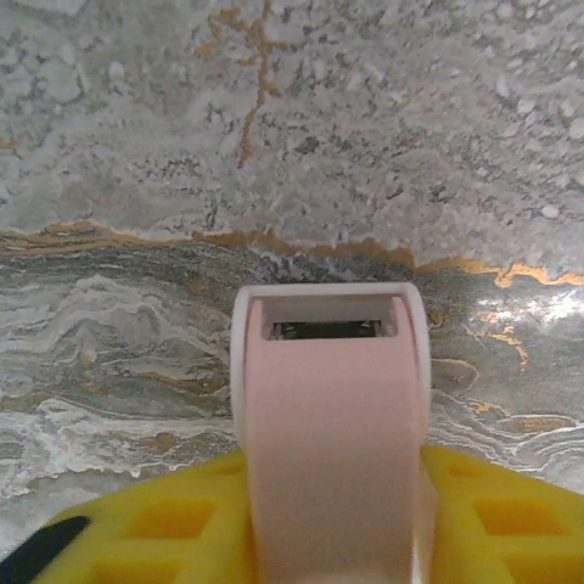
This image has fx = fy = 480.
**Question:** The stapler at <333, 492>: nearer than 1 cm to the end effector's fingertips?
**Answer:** no

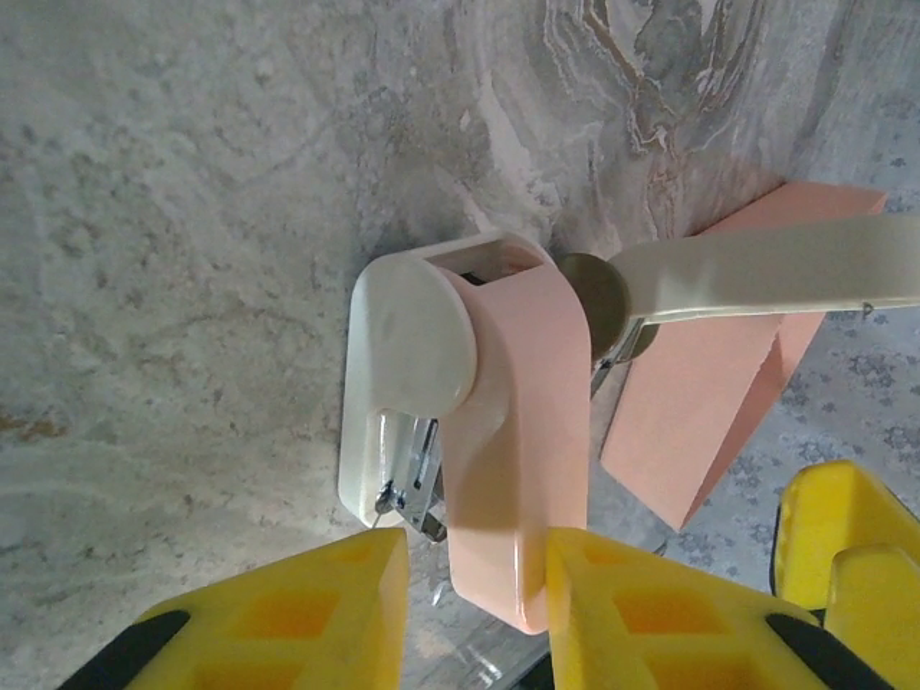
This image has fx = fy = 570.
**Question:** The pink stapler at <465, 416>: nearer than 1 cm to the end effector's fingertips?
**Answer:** no

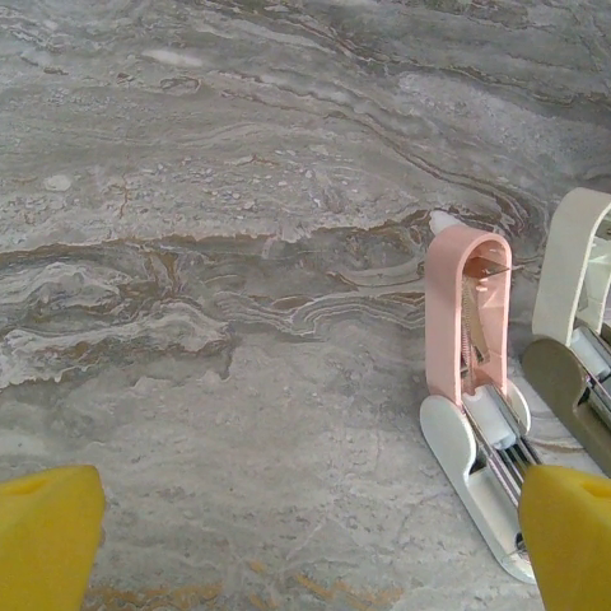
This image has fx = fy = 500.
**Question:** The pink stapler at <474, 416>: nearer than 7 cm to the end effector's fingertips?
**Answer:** no

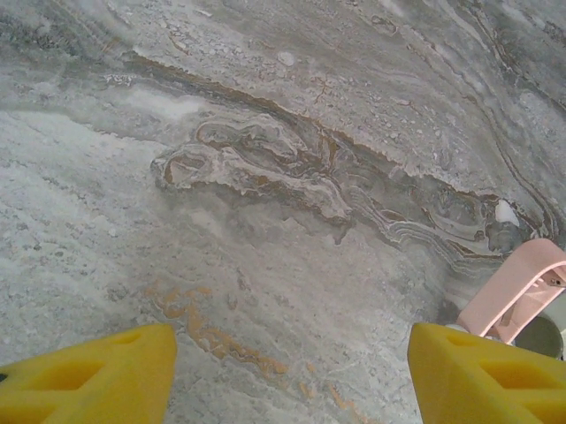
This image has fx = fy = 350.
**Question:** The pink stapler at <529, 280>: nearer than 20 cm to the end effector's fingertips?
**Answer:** yes

